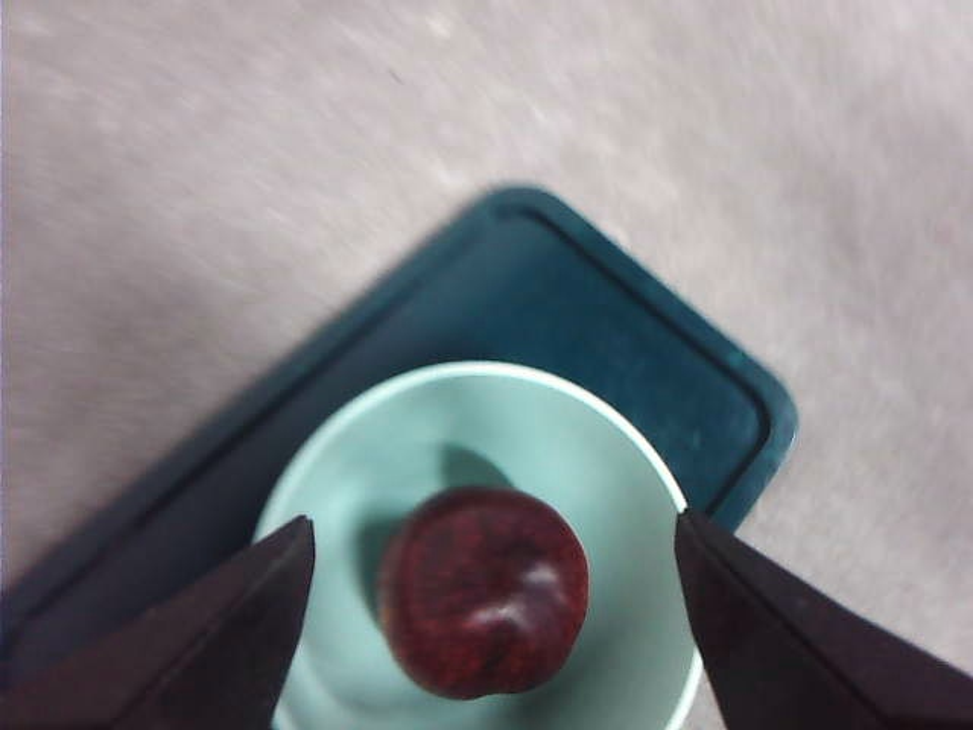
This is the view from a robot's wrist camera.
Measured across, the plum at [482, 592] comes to 2.3 in.
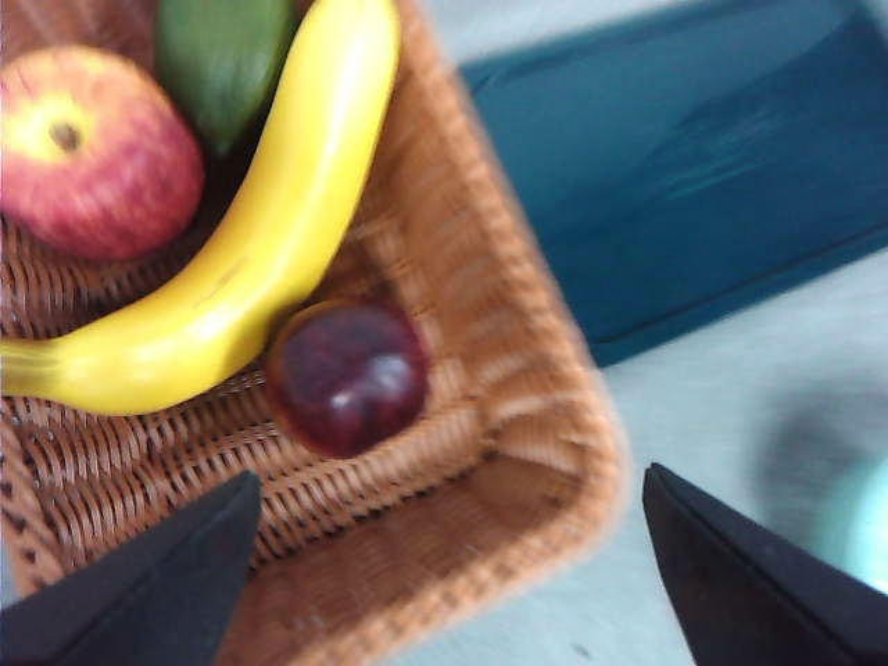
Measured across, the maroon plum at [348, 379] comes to 2.3 in.
